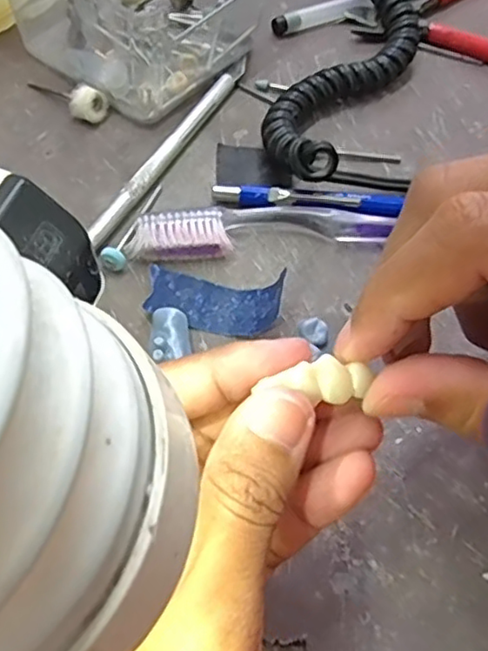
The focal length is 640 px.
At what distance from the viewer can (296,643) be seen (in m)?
0.19

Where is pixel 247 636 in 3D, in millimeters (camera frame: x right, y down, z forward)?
(0, 60, 127)

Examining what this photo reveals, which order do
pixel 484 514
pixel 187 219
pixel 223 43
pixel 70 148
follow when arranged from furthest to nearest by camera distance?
pixel 223 43 → pixel 70 148 → pixel 187 219 → pixel 484 514

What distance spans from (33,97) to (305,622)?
243mm

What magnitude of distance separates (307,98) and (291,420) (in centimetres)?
18.6

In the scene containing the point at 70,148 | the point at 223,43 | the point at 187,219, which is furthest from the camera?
the point at 223,43

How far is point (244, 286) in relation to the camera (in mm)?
248

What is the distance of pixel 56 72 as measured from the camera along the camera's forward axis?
0.29 m

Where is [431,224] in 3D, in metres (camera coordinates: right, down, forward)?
(0.040, -0.022, 0.137)

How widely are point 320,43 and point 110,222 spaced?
0.16 metres

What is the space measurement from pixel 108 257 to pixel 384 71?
0.537ft

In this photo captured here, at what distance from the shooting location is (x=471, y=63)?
0.33m

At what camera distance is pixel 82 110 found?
0.905 ft

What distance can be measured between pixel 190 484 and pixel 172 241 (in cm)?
16.0

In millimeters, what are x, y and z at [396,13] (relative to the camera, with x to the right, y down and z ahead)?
(76, -157, 317)

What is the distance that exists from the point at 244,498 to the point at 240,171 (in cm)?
17.1

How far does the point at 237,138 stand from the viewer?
11.31 inches

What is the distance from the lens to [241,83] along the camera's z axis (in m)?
0.30

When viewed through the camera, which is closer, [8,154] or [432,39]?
[8,154]

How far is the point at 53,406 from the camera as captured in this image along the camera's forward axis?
0.07m

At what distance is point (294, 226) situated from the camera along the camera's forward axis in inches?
10.37

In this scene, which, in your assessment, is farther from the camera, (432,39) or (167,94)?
(432,39)
